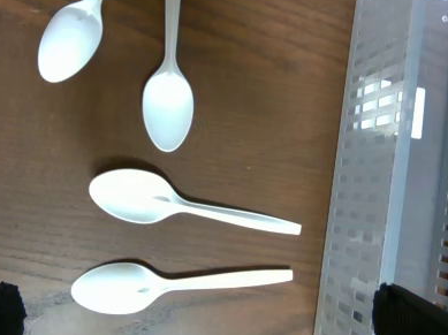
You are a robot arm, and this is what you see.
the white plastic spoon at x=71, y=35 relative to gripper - 9 centimeters left, 4 centimeters up, 21 centimeters forward
